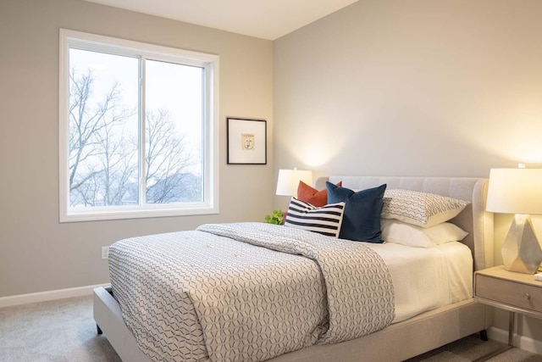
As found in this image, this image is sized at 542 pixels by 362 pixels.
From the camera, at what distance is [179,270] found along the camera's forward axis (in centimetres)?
187

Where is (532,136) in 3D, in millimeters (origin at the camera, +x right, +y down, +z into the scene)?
(1588, -268, 2492)

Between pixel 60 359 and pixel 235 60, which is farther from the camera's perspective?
pixel 235 60

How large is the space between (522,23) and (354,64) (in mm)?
1445

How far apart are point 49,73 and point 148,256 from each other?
89.7 inches

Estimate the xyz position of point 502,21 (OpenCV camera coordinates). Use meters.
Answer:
(1.48, -1.02, 2.62)

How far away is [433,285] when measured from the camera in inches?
93.0

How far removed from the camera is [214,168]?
4449mm

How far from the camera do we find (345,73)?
384 centimetres

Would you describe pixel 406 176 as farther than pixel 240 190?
No

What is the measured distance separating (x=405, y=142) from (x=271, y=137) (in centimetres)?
191

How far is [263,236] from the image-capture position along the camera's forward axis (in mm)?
2422

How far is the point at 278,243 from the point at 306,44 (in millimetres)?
2753

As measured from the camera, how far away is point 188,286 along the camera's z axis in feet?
5.48

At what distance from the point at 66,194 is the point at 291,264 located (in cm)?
258

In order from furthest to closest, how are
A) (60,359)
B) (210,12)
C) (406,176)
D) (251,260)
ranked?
(210,12), (406,176), (60,359), (251,260)

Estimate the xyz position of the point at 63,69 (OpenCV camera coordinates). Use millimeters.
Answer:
(-1821, -976, 3605)

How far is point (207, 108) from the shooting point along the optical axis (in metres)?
4.48

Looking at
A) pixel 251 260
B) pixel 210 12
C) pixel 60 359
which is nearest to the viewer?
pixel 251 260

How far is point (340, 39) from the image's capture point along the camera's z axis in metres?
3.88

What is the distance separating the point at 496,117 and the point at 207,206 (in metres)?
2.90

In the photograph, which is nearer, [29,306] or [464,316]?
[464,316]

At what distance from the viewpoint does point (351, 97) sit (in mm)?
3777
